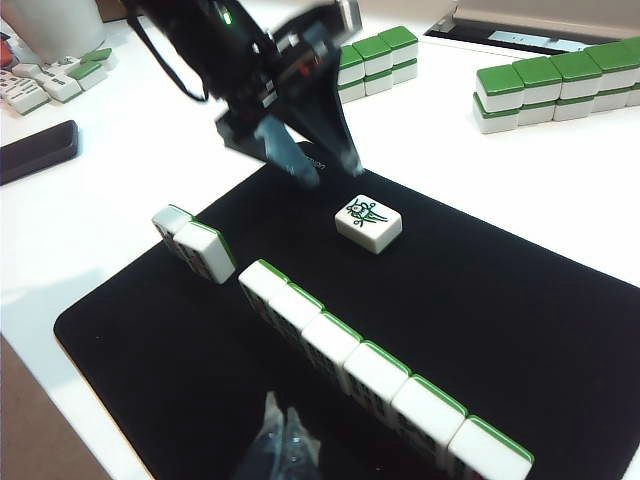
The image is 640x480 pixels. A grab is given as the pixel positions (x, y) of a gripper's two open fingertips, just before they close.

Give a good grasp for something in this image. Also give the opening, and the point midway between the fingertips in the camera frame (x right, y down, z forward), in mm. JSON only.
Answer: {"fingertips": [[345, 260], [399, 209]], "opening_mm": 67, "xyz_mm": [38, -4, 364]}

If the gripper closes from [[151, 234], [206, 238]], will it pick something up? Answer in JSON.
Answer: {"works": false, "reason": "finger_hits_object"}

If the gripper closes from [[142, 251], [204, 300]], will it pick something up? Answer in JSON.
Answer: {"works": false, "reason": "slips"}

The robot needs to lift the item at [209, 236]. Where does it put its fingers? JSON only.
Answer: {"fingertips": [[150, 265], [249, 240]]}

